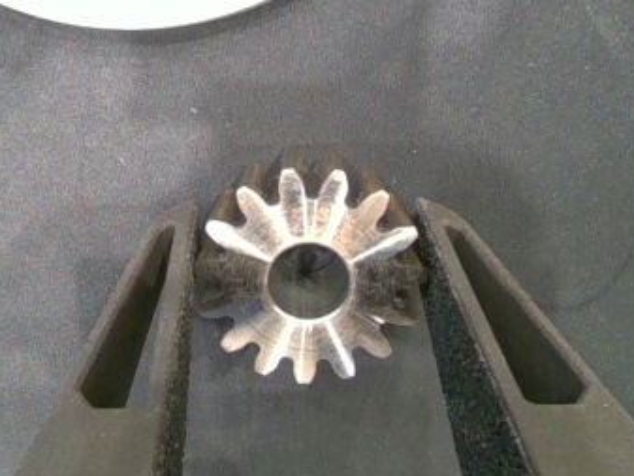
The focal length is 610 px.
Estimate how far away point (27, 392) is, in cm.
15.3
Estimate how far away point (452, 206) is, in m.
0.13
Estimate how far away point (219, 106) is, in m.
0.13
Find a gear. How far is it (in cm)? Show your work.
Position in the image: (328, 301)
Endpoints: (206, 271), (417, 276)
Span in pixels = sqrt((417 - 206)^2 + (276 - 271)^2) = 211 px
Actual span: about 3.9 cm
Depth = focal length * actual span / span in pixels = 610 * 3.9 / 211 = 11.3 cm
